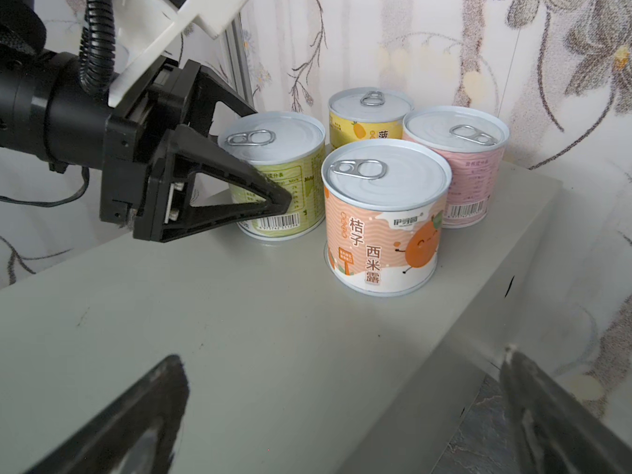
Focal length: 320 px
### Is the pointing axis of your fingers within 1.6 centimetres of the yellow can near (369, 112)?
no

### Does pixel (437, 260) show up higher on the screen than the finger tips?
yes

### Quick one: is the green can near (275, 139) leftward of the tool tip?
yes

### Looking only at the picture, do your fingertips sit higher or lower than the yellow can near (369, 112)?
lower

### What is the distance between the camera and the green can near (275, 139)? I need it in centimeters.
22.3 centimetres

